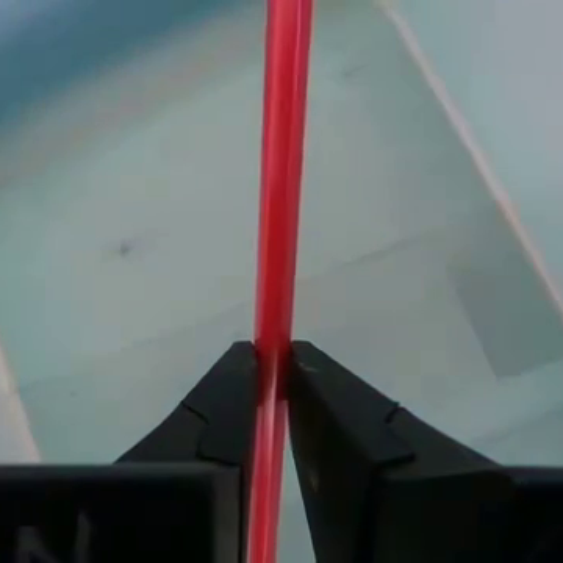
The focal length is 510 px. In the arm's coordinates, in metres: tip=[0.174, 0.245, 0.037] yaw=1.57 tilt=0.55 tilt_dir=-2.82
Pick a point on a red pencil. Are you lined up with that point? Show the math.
Red pencil: pixel (282, 188)
Where the gripper would land: (288, 375)
Gap right in the picture ≈ 0.005 m
Gap up in the picture ≈ 0.035 m
Picture right, in the arm's axes = (cos(yaw), sin(yaw)) = (cos(1.57), sin(1.57)) = (0.001, 1.000)
Picture up, in the arm's axes = (-sin(yaw), cos(yaw)) = (-1.000, 0.001)
Move = gap right * picture right + gap up * picture up = 0.005 * (0.001, 1.000) + 0.035 * (-1.000, 0.001) = (-0.035, 0.005) m
New position = tip + move = (0.174, 0.245) + (-0.035, 0.005) = (0.139, 0.250) m
Distance to move = sqrt((-0.035)^2 + 0.005^2) = 0.035 m
Lined up (within 0.02 m)? 0.035 >= 0.02, so no
